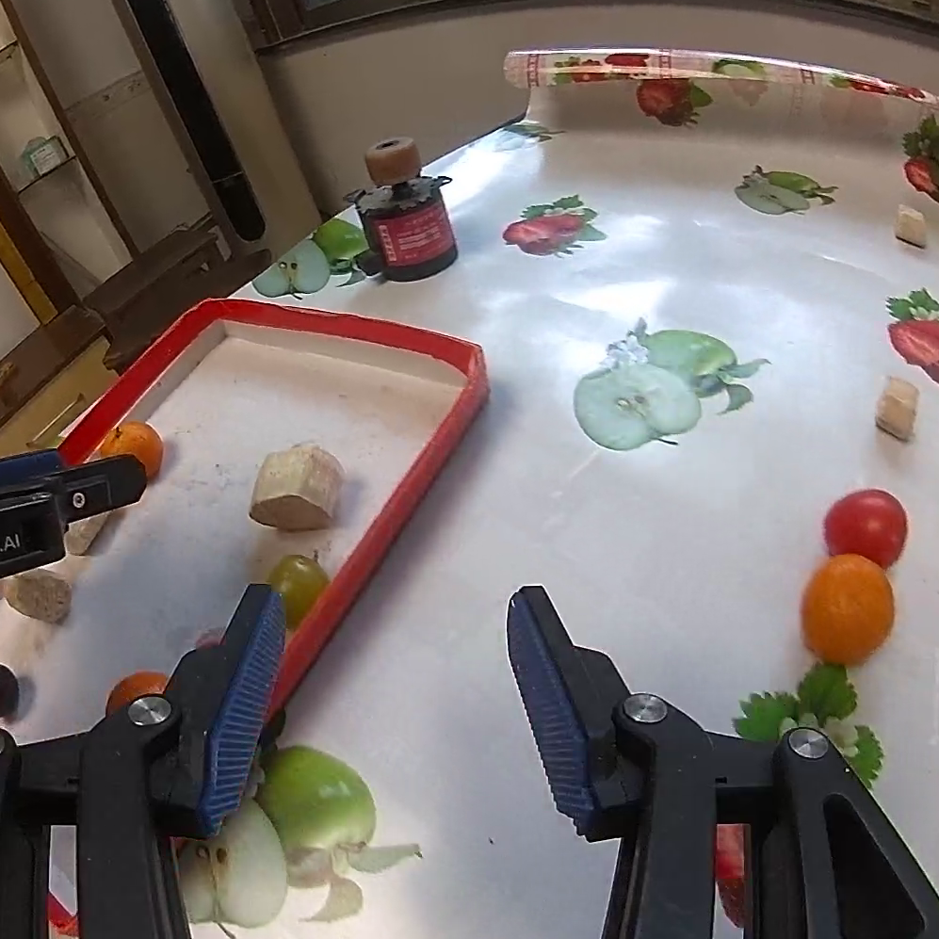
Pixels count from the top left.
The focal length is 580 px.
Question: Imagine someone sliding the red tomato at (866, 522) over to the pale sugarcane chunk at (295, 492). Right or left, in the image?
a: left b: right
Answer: a

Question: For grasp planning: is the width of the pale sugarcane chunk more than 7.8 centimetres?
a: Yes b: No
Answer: b

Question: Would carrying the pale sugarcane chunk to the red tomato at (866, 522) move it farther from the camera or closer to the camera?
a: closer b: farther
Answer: a

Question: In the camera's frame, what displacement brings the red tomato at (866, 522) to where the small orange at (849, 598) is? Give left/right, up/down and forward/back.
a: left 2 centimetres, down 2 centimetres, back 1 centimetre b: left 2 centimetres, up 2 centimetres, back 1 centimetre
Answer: a

